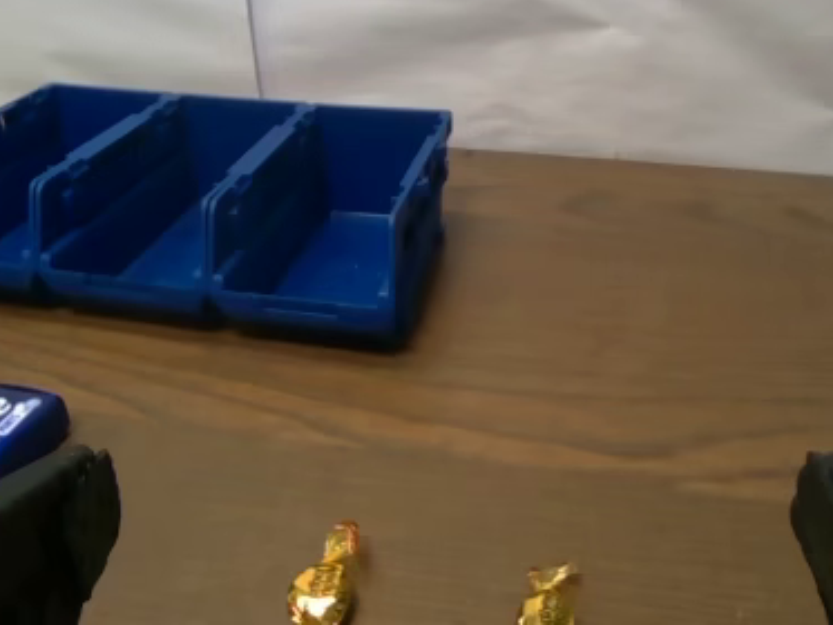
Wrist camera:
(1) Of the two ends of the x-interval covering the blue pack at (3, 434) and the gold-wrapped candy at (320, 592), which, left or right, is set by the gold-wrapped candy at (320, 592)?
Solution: Right
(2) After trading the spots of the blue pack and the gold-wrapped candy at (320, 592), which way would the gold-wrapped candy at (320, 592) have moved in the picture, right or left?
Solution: Left
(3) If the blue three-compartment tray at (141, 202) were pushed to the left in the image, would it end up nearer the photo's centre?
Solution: No
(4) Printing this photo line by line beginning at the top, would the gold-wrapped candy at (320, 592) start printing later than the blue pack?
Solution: Yes
